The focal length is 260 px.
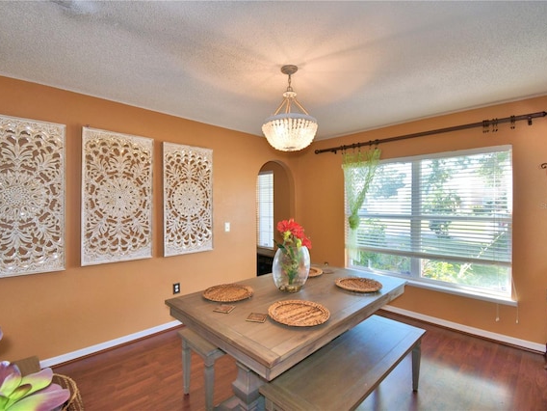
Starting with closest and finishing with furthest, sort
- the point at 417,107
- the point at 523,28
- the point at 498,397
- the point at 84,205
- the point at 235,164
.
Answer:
the point at 523,28, the point at 498,397, the point at 84,205, the point at 417,107, the point at 235,164

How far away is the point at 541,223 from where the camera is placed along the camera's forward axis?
8.59 feet

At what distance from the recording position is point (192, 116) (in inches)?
124

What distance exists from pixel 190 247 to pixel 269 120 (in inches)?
76.2

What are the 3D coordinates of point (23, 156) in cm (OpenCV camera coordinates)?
(-206, -40, 212)

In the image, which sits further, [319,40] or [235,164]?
[235,164]

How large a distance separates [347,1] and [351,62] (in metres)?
0.64

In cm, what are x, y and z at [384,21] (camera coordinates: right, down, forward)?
(64, -106, 154)

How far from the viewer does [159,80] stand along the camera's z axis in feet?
7.32

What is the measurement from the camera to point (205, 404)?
5.88 ft

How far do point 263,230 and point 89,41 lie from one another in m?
4.11

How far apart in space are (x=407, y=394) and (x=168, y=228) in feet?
8.82

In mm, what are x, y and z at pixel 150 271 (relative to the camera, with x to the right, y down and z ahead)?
(-1367, 732, 2888)

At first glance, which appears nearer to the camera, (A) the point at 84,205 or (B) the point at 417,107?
(A) the point at 84,205

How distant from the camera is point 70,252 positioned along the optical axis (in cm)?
238

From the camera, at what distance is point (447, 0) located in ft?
4.57

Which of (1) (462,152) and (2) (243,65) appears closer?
(2) (243,65)

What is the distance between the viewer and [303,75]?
2.18 metres

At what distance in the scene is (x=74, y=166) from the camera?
240 cm

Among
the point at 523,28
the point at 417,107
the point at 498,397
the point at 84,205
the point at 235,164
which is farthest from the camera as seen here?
the point at 235,164

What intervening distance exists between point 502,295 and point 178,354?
3.35 meters

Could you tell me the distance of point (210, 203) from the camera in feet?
11.1

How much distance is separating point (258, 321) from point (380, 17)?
72.2 inches
